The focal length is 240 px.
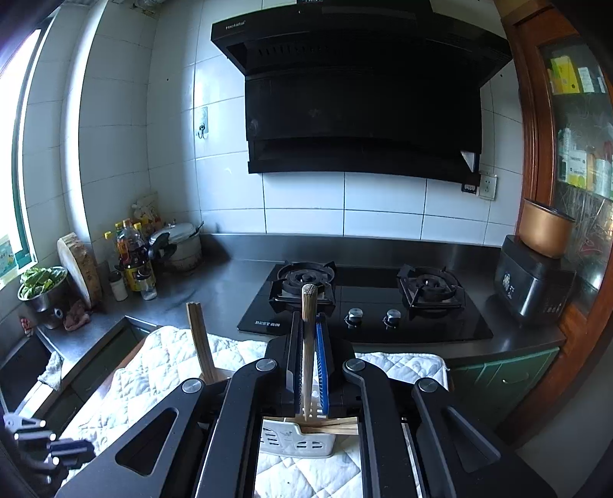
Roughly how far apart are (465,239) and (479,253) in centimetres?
9.3

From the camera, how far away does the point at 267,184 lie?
924mm

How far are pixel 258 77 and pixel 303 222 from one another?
2.034ft

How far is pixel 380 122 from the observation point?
2.200 ft

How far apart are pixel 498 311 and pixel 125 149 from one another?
5.525ft

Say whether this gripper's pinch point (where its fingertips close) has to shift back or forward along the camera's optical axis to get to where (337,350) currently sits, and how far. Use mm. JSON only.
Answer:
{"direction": "back", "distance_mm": 37}

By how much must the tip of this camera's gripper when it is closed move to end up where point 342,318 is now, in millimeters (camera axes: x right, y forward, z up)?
(104, 521, -127)

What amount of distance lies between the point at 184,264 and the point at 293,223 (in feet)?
1.641

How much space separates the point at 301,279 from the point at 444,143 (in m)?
0.705

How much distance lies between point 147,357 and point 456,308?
90.4 cm

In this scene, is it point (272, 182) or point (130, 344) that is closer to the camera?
point (130, 344)

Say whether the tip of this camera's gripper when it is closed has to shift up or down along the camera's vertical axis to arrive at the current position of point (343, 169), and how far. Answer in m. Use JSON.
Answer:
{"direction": "up", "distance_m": 0.361}

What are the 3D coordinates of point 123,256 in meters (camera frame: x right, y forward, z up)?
(-0.714, 0.723, 0.020)

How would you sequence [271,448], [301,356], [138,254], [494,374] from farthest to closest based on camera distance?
[138,254] → [494,374] → [271,448] → [301,356]

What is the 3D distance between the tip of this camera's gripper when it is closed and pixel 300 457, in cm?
31.3

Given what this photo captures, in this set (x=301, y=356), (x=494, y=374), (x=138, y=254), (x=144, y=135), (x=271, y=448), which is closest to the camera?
(x=301, y=356)

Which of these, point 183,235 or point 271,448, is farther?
point 183,235

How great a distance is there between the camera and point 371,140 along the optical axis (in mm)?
729

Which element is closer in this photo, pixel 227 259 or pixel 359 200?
pixel 359 200

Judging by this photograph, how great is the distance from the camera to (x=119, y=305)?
692mm

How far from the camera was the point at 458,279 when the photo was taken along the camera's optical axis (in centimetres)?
80.8

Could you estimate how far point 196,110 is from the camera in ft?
2.700

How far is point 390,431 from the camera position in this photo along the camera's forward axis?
0.161ft

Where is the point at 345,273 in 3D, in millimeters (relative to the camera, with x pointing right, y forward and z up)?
(152, 902, -47)

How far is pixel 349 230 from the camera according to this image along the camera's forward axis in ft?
3.100

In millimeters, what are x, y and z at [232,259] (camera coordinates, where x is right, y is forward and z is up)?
(-333, 1048, 7)

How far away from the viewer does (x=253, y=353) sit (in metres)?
0.500
